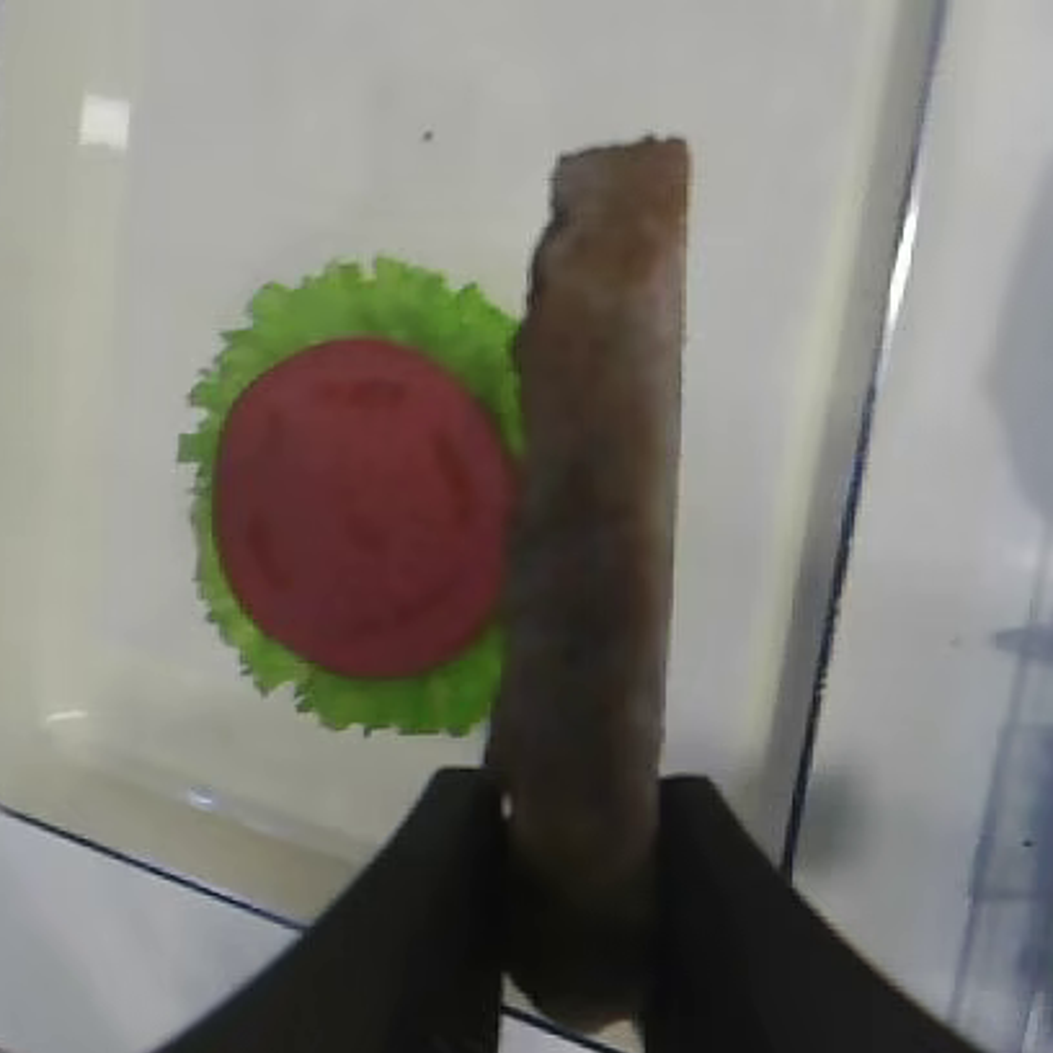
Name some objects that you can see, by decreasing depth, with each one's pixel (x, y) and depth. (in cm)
- green lettuce leaf: [396, 300]; 29.7 cm
- red tomato slice: [365, 496]; 29.6 cm

